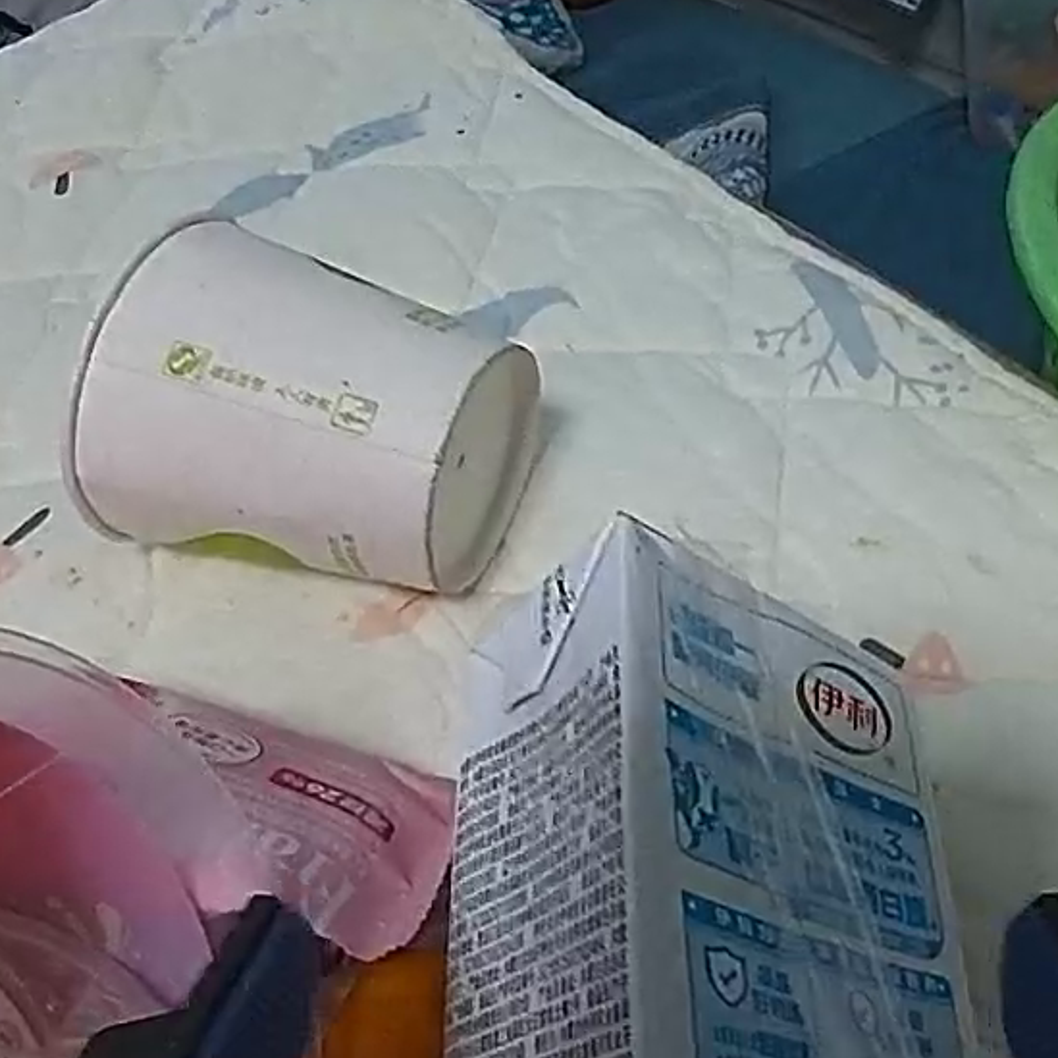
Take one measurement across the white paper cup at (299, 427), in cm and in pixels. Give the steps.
Actual span: about 5.8 cm
Edge pixels: (261, 544), (351, 273)
Apparent span = sqrt((351 - 261)^2 + (544 - 273)^2) = 286 px
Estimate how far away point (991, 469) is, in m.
0.266
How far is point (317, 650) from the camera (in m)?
0.247
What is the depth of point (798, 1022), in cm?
13.5
